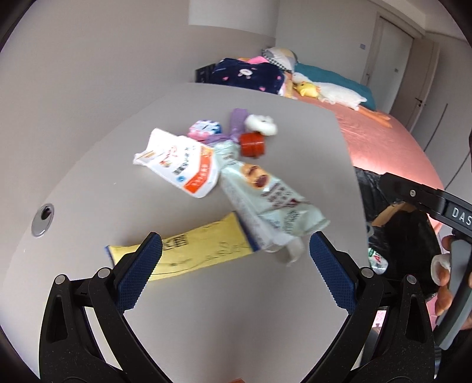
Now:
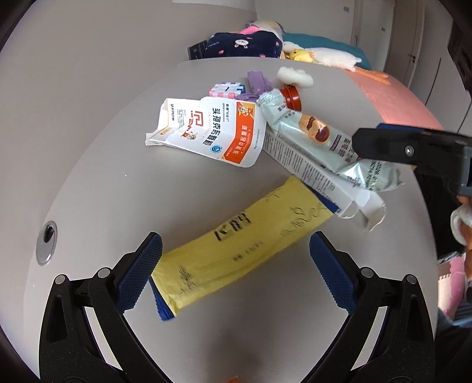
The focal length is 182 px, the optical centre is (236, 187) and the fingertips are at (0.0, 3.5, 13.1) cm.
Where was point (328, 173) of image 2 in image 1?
[255, 214]
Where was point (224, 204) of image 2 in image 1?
[175, 224]
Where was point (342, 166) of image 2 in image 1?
[266, 210]
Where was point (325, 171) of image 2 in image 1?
[252, 212]
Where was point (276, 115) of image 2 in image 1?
[222, 162]
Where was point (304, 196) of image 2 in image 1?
[232, 234]
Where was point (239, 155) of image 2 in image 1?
[195, 187]
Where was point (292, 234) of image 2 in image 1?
[214, 259]
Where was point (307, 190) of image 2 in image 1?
[237, 227]
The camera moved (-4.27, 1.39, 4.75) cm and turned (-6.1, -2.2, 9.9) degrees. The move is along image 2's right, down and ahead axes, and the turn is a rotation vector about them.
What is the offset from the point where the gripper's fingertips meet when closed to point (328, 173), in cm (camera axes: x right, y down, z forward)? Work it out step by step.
Same point in image 1: (255, 214)
Lens distortion: too large to triangulate
Depth ≈ 12.9 cm
Right of the camera ≈ 7.2 cm
Down from the camera ≈ -1.1 cm
From the fingertips = (right, down, depth) − fingertips = (7.2, -1.1, 12.9) − (0.0, 3.5, 13.1) = (7.2, -4.6, -0.2) cm
Between the fingers? no
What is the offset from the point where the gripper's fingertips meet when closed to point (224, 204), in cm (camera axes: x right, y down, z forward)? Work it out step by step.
Same point in image 1: (175, 224)
Lens distortion: too large to triangulate
Depth ≈ 14.8 cm
Right of the camera = (x − centre x) × depth ÷ focal length = (224 − 236) × 14.8 ÷ 182 = -1.0 cm
Down from the camera = (y − centre y) × depth ÷ focal length = (204 − 187) × 14.8 ÷ 182 = 1.4 cm
From the fingertips = (right, down, depth) − fingertips = (-1.0, 1.4, 14.8) − (0.0, 3.5, 13.1) = (-1.0, -2.1, 1.7) cm
Between the fingers? no
